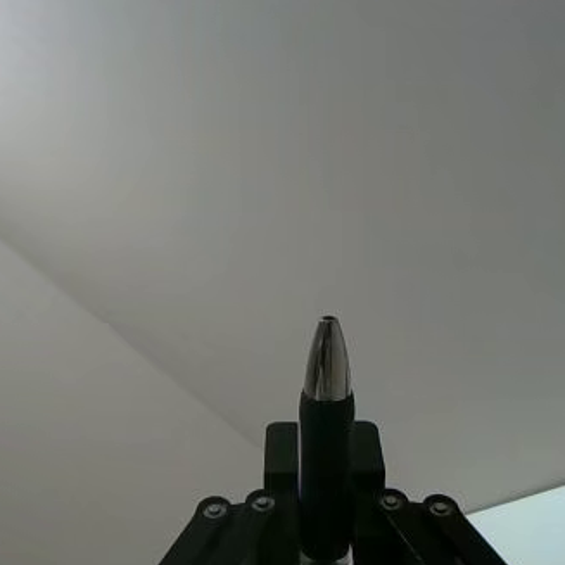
real length of the black pen at pixel (320, 432)? Measure in m.
0.054
The black pen at pixel (320, 432) width? Measure in m.
0.012
Can you tell how far the black pen at pixel (320, 432) is from the camera? Measure in m.
0.148
